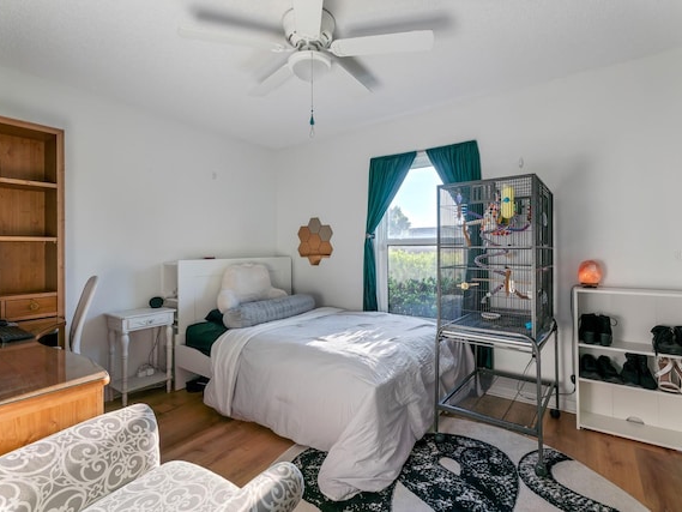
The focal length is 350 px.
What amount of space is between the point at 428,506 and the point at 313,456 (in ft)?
2.27

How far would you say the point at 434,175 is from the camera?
10.7 ft

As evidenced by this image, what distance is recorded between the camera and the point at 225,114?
3.15 metres

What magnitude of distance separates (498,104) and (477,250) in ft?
3.94

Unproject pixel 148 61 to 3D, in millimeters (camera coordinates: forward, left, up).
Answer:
(2263, 1254, 1260)

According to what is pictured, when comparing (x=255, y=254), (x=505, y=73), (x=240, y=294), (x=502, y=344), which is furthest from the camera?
(x=255, y=254)

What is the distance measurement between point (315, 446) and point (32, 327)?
6.06 ft

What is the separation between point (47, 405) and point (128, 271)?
6.80 feet

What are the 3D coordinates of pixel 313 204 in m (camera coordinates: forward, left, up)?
(4.01, 0.32, 0.59)

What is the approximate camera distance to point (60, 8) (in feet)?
5.81

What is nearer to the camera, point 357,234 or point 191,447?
point 191,447

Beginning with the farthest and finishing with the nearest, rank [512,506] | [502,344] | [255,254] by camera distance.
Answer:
[255,254] > [502,344] > [512,506]

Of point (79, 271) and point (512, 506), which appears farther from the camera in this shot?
point (79, 271)

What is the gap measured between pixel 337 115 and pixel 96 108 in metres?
1.97

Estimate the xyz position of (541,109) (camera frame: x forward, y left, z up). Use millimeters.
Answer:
(2696, -1520, 1114)

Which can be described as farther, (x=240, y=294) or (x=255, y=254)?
(x=255, y=254)

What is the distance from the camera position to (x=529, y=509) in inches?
64.5

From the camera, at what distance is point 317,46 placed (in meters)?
1.83

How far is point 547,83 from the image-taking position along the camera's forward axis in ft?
8.74

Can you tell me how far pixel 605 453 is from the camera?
2084 mm

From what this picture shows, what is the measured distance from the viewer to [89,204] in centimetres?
274

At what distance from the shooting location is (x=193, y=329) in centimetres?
295

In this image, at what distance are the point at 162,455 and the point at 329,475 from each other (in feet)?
3.54
